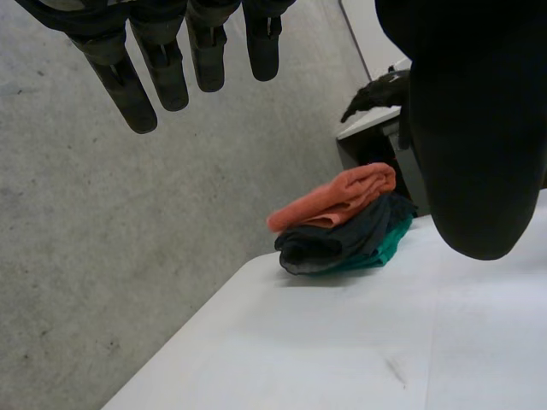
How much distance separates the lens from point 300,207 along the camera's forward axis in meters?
0.616

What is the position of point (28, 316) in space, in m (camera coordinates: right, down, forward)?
(-0.397, 0.176, 0.538)

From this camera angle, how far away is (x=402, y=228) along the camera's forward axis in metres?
0.650

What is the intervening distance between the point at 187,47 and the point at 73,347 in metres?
0.841

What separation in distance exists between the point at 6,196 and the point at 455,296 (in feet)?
2.323

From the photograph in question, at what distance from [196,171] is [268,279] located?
36.0 cm

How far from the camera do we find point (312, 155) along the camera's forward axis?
148.3cm

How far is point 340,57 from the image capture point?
2.155 m

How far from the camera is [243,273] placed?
896 mm

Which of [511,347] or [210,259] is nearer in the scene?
[511,347]

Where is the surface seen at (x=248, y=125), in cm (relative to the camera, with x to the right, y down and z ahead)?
(-9.0, -28.2, 115.6)

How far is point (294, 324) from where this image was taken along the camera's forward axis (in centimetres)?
54.4

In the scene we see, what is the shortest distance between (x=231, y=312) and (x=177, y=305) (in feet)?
0.467

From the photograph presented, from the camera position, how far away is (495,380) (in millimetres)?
308

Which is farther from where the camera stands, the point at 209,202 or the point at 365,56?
the point at 365,56

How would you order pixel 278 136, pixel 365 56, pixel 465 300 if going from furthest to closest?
1. pixel 365 56
2. pixel 278 136
3. pixel 465 300

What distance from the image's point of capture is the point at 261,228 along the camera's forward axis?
1.073m

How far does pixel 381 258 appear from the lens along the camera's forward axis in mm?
579

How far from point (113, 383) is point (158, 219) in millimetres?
342

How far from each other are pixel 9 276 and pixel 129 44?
0.603 m

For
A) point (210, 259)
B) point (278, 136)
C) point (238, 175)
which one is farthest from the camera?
point (278, 136)

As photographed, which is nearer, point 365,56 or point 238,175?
point 238,175

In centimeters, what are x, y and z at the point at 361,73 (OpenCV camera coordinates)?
(63.7, -99.3, 245.6)
